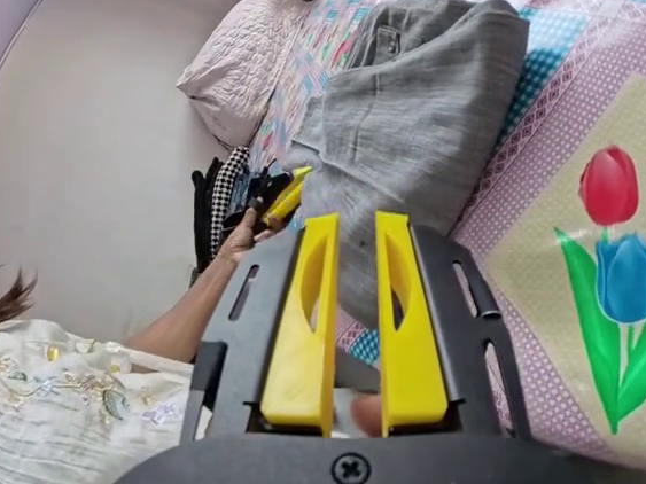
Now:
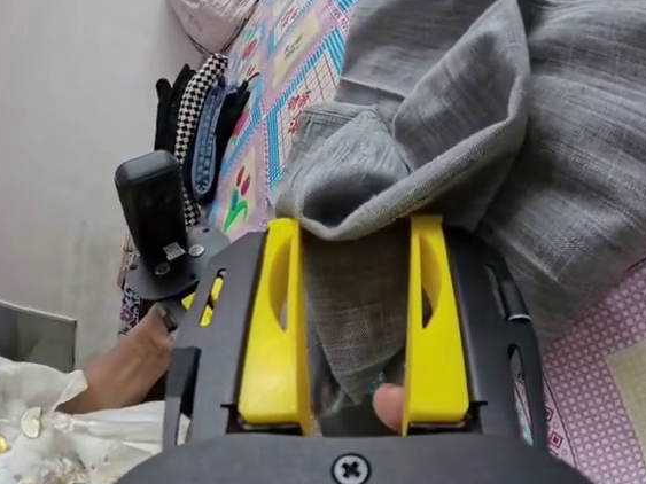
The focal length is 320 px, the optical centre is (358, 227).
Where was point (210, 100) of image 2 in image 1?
[238, 185]
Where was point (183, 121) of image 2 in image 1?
[216, 204]
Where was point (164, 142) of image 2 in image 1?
[202, 222]
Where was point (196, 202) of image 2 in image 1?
hidden
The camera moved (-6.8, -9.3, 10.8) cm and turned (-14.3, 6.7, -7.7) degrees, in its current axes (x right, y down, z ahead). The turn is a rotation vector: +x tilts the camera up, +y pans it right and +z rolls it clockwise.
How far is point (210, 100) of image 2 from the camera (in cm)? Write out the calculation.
Same point in image 1: (238, 185)
Lens distortion: too large to triangulate
Depth ≈ 82.2 cm
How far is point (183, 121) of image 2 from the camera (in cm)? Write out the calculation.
Same point in image 1: (216, 204)
Lens distortion: too large to triangulate
Depth ≈ 79.4 cm
